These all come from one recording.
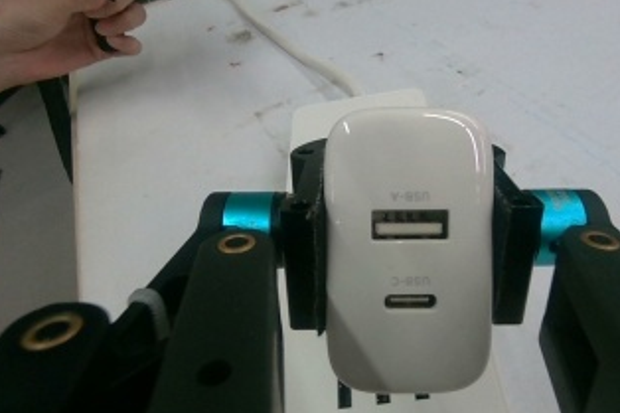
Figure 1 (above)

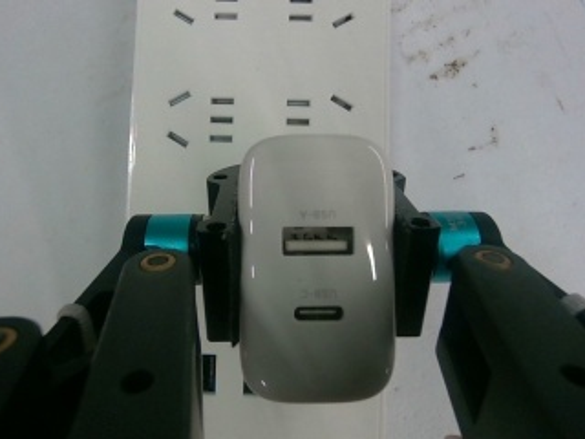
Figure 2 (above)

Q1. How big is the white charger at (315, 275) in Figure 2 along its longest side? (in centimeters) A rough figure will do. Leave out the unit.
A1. 6

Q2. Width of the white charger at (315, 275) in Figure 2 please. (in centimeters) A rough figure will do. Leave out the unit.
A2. 3

